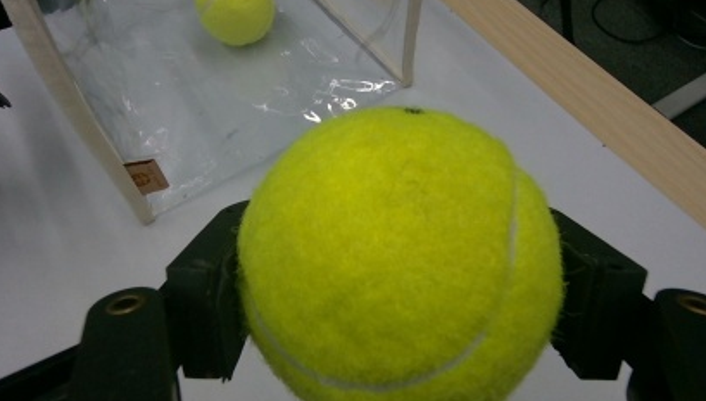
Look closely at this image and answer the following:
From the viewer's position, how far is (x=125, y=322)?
2.38 inches

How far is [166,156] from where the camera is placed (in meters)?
0.30

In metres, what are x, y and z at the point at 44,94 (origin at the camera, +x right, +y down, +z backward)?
(-0.267, -0.092, -0.324)

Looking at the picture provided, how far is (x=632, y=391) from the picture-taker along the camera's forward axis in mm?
66

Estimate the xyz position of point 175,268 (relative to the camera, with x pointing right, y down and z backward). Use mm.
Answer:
(-32, 12, -68)

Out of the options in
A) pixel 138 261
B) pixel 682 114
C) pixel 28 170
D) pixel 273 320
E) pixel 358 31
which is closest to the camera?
pixel 273 320

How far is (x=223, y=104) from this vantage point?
324 mm

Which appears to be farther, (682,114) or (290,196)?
(682,114)

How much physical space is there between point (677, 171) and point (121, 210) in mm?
457

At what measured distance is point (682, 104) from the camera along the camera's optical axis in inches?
45.30

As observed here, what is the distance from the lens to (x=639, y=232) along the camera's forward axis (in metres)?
0.28

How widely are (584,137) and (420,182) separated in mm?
319

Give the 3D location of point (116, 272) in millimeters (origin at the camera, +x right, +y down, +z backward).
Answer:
(-163, 49, -257)

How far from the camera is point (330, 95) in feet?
1.09

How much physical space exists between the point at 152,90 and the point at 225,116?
0.240 feet

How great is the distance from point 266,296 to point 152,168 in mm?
209

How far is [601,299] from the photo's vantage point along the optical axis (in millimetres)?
69

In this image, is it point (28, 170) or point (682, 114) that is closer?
point (28, 170)

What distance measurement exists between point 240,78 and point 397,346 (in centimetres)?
32.9

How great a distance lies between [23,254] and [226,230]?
0.27 meters

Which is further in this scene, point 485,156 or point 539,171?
point 539,171

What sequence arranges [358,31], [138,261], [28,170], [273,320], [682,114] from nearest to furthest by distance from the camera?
[273,320], [138,261], [28,170], [358,31], [682,114]

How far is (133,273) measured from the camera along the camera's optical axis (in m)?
0.26
